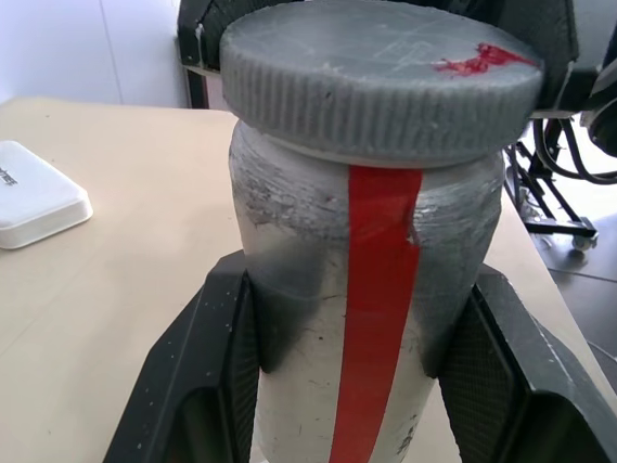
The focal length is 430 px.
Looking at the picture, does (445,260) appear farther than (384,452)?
No

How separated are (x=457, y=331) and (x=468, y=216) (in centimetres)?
2.7

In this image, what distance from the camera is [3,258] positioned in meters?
0.356

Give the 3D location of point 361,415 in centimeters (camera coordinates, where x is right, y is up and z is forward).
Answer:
(1.0, -3.5, 8.1)

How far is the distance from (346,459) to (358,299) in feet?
0.151

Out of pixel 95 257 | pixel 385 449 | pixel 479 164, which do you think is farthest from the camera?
pixel 95 257

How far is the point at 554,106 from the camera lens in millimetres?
61

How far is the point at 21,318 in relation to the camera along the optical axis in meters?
0.299

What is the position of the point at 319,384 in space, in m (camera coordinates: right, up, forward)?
(0.002, -0.028, 0.077)

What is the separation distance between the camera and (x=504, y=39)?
6.7 cm

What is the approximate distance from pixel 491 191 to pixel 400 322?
0.95 inches

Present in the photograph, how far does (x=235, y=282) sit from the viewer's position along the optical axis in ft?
0.246

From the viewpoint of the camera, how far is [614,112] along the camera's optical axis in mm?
245

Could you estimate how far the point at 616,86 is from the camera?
0.233 meters

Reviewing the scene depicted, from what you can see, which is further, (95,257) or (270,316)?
(95,257)

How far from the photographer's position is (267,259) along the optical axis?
6.7cm

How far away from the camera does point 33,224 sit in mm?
370

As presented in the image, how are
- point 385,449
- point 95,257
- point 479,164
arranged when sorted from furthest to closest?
point 95,257 > point 385,449 > point 479,164

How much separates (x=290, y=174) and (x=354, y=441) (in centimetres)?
5.9

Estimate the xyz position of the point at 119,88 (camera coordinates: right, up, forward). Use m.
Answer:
(-0.427, 0.324, 0.964)

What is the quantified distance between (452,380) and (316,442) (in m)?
0.031

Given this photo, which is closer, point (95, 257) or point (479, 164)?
point (479, 164)
